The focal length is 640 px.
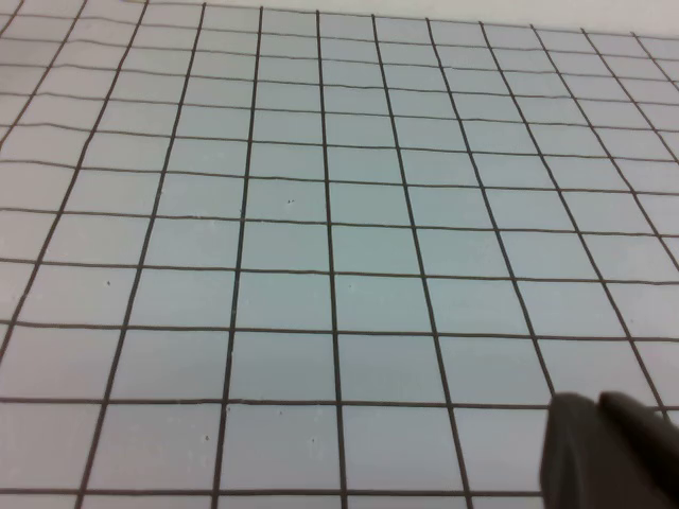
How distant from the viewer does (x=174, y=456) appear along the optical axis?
248mm

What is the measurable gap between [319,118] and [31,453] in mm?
275

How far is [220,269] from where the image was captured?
0.320 metres

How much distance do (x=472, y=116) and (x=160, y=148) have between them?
224 millimetres

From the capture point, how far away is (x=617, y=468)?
0.286ft

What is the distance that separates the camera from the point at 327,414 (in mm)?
272

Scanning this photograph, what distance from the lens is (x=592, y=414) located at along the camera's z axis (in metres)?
0.104

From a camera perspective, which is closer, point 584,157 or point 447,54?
point 584,157

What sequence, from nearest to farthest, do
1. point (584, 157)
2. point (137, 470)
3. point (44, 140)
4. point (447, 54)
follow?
1. point (137, 470)
2. point (44, 140)
3. point (584, 157)
4. point (447, 54)

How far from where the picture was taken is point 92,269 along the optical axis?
307 millimetres

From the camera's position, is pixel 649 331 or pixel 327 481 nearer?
pixel 327 481

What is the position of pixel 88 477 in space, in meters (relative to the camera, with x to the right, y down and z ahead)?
(-0.089, 0.080, 0.237)

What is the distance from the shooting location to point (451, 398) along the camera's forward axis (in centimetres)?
28.8

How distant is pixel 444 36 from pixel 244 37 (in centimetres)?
17.3

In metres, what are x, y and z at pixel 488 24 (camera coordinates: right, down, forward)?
(0.143, -0.214, 0.581)

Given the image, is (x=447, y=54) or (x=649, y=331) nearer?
(x=649, y=331)

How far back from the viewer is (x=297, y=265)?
0.331 m

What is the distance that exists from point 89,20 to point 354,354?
34.0 cm

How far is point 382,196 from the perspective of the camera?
1.254 feet

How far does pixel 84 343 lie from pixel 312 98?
245mm

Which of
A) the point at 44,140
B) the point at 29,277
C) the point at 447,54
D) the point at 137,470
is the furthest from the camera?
the point at 447,54

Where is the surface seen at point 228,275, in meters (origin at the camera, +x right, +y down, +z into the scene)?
(-0.051, 0.007, 0.319)
